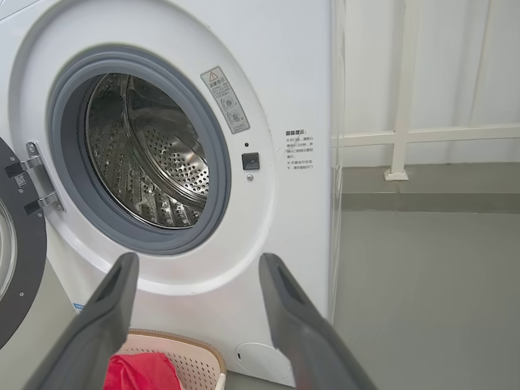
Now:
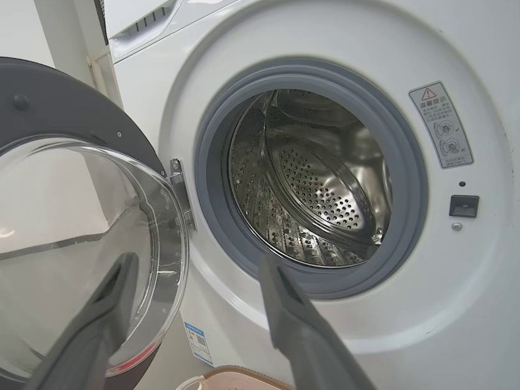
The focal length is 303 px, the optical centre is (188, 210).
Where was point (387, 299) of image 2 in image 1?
[220, 243]
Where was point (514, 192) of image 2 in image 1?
[274, 146]
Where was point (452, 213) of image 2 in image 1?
[245, 167]
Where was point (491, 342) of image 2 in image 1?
[283, 259]
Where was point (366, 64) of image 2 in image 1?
[168, 51]
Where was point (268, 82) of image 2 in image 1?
[98, 67]
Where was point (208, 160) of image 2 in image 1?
[63, 142]
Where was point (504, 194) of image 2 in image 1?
[270, 148]
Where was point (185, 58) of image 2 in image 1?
[19, 43]
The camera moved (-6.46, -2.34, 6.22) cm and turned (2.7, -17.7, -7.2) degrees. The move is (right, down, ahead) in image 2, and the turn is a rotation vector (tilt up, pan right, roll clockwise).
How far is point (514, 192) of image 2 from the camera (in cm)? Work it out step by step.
In image 1: (274, 146)
Lens distortion: too large to triangulate
Estimated depth ≈ 24.0 cm
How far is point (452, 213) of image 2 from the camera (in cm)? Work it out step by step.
In image 1: (245, 167)
Lens distortion: too large to triangulate
Estimated depth ≈ 28.9 cm
